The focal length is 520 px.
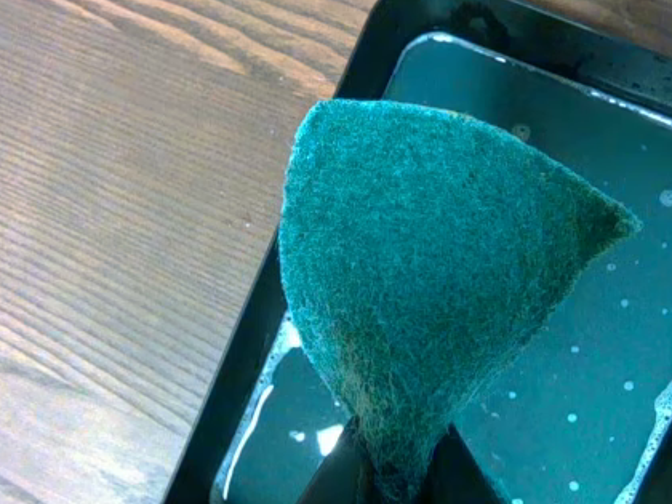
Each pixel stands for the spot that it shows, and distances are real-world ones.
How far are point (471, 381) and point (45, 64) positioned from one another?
0.30 meters

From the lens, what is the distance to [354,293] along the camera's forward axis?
85 mm

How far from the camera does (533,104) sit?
0.22 m

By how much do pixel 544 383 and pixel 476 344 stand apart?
0.520 ft

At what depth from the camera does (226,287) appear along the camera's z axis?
264 mm

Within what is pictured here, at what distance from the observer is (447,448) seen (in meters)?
0.07

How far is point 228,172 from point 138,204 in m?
0.05

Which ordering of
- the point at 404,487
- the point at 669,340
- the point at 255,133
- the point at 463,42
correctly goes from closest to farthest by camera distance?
the point at 404,487
the point at 669,340
the point at 463,42
the point at 255,133

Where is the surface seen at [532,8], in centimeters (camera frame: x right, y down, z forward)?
(7.4, -9.2, 19.0)

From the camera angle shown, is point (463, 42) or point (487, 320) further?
point (463, 42)

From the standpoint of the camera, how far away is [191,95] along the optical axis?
0.27 m

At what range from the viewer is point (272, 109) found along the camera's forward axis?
0.26 metres

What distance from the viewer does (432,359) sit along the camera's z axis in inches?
3.14

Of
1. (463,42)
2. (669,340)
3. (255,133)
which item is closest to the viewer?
(669,340)

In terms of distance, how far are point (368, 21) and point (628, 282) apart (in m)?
0.15

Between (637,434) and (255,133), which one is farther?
(255,133)

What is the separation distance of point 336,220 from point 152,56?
0.23m

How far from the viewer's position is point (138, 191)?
27.8cm

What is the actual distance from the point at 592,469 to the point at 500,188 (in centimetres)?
18.0

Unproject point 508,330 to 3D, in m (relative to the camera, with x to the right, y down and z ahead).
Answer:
(0.029, 0.013, 0.084)

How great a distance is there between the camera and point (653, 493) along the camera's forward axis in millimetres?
196

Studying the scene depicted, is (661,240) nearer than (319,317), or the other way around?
(319,317)

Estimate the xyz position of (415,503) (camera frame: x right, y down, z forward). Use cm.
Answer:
(1.1, 3.6, 7.3)
